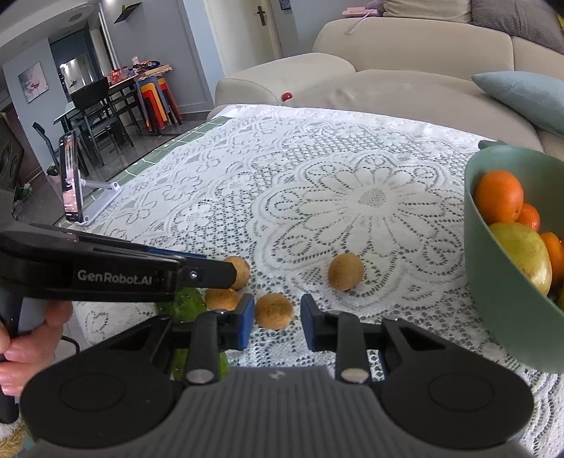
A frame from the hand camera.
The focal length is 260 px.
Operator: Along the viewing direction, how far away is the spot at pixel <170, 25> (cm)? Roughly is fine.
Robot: 173 cm
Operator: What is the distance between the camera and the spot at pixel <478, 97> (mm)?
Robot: 471 mm
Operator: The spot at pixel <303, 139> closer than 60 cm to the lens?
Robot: yep
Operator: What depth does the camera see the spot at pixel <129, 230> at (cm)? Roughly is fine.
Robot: 33 cm
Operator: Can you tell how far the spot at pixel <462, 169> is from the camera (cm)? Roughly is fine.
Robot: 28 cm
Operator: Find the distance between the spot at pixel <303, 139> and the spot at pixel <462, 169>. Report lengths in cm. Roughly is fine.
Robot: 26 cm
